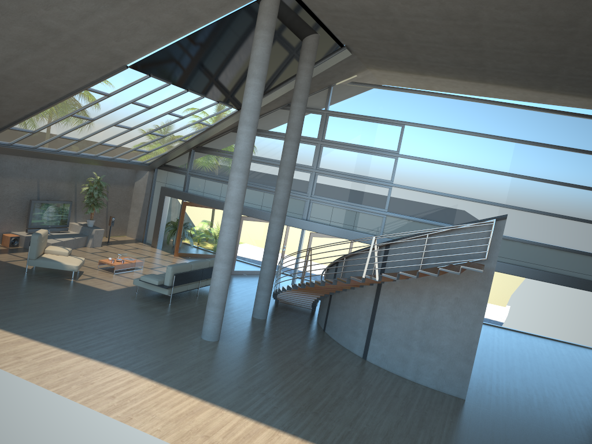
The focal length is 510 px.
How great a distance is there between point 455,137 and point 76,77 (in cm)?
1014

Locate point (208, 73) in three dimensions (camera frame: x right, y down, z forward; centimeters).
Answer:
(-212, -361, 1244)

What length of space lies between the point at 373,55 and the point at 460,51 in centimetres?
259

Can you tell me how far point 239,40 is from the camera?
11204mm

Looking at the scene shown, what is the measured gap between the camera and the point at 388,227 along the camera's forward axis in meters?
15.5

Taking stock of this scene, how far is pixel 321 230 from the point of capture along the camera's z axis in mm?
15845

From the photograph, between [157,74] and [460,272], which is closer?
[460,272]

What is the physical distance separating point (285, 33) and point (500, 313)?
13.1 m

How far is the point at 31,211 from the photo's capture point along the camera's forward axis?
1541 cm

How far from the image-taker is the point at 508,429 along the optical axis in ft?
29.1

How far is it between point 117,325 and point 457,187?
9967mm

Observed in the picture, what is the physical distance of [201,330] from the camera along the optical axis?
10960mm

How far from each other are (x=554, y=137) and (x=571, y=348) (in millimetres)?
6424

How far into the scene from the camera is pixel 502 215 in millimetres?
9506

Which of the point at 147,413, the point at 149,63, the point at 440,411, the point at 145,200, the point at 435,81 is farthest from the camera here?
the point at 145,200

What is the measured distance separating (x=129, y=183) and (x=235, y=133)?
513 centimetres

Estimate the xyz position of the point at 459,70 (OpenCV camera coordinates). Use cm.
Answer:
(434, -400, 1357)

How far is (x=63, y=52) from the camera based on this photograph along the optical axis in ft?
32.2

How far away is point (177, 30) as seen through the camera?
10202mm

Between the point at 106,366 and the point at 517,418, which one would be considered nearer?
the point at 106,366

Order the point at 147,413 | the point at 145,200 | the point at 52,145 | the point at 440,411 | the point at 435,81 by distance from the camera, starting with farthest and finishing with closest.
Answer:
the point at 145,200 > the point at 435,81 > the point at 52,145 > the point at 440,411 > the point at 147,413

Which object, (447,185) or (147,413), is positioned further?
(447,185)

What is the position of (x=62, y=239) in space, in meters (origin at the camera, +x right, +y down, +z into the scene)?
(-7.16, 0.54, 15.69)
